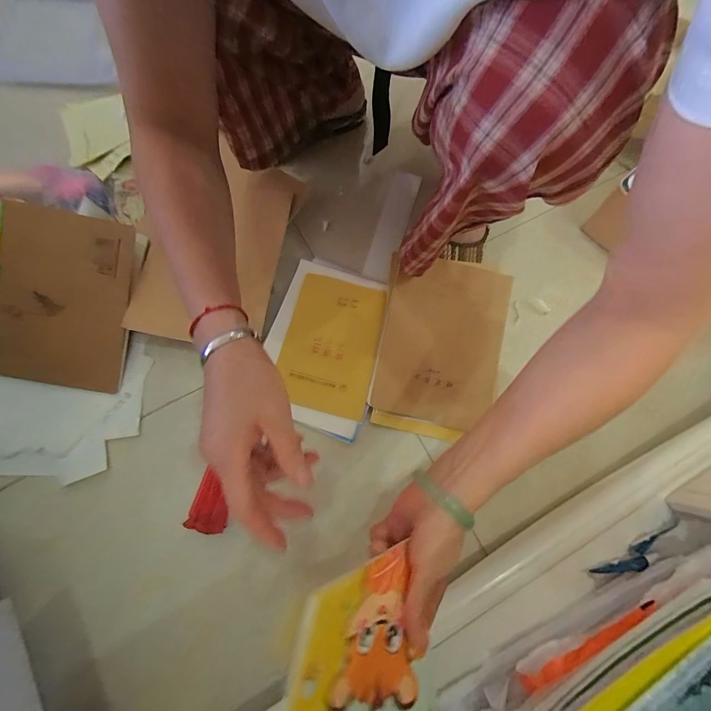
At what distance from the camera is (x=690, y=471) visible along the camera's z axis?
36.7cm

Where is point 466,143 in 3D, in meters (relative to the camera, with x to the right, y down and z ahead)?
(0.075, -0.144, 0.217)

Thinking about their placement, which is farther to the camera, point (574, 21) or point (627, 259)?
point (627, 259)

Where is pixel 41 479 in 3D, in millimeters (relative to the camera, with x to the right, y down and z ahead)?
(-453, 180, 463)

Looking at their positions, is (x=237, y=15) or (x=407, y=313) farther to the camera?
(x=407, y=313)

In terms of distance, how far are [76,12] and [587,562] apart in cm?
148.2

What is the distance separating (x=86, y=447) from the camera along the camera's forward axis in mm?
481

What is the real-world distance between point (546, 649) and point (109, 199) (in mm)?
828

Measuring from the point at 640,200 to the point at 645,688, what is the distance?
0.326 m

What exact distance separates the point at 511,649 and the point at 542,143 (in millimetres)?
442

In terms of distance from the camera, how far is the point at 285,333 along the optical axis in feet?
1.650

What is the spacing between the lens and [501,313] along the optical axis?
511 mm

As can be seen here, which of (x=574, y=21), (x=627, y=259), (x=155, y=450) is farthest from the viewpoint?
(x=155, y=450)

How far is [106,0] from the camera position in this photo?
0.723ft

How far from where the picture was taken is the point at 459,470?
279 mm

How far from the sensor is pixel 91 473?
18.56 inches

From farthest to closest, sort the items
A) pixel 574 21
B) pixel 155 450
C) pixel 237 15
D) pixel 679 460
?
pixel 155 450 > pixel 679 460 > pixel 237 15 > pixel 574 21

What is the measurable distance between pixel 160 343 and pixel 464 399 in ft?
1.608

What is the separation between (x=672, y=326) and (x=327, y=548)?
17.44 inches

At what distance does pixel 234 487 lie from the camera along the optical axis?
20.5 cm

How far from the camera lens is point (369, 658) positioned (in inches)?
9.55

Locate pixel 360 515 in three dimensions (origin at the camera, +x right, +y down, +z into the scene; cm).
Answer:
(0.8, 23.4, 46.7)

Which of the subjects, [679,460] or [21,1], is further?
[21,1]
